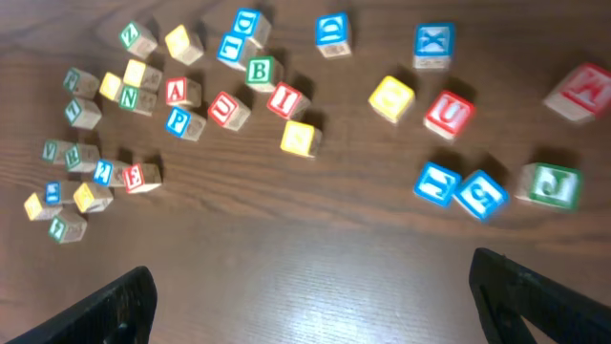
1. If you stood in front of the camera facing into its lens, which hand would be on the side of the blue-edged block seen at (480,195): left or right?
Left
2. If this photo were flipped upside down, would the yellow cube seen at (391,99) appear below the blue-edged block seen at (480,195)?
Yes
